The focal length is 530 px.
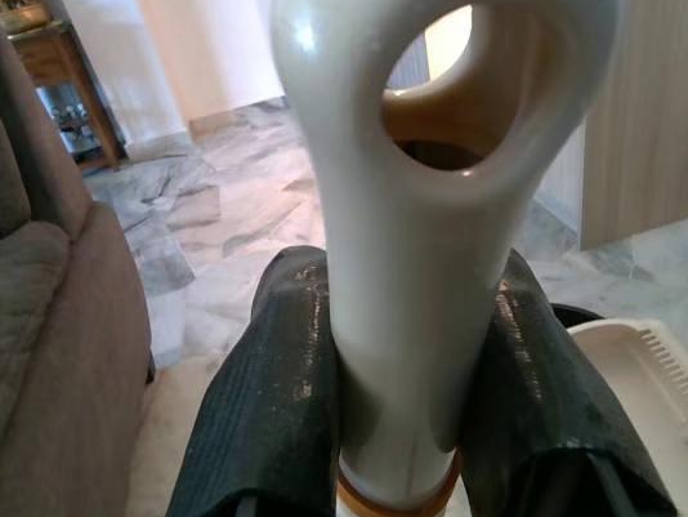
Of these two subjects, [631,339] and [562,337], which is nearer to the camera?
[562,337]

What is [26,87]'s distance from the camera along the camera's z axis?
36.64 inches

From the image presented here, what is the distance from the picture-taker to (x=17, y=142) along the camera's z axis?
0.894 metres

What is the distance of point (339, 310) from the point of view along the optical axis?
6.5cm

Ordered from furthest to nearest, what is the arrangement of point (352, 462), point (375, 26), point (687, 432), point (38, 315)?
1. point (38, 315)
2. point (687, 432)
3. point (352, 462)
4. point (375, 26)

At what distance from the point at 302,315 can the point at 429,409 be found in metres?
0.021

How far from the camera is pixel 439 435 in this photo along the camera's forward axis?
2.91 inches

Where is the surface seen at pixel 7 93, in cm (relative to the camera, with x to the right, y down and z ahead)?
(-57.2, -28.0, 89.1)

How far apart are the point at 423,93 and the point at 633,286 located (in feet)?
4.304

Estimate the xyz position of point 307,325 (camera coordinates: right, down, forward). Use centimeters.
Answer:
(-0.5, 0.9, 7.1)

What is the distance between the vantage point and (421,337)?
0.063m

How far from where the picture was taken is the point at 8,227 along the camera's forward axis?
0.874 m

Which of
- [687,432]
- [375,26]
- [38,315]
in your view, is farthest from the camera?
[38,315]

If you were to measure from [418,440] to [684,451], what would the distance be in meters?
0.562

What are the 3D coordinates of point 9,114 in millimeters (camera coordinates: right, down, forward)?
(-566, -245, 890)

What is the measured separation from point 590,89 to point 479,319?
3.1 centimetres

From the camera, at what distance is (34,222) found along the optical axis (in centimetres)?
89.9

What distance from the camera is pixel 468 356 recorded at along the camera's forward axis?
0.064 metres

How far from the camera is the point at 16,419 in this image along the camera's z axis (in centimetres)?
63.2

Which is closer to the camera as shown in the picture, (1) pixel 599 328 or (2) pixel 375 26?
(2) pixel 375 26

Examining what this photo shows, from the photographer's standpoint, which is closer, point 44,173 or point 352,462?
point 352,462

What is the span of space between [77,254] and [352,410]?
0.972m

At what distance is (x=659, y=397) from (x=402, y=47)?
585 millimetres
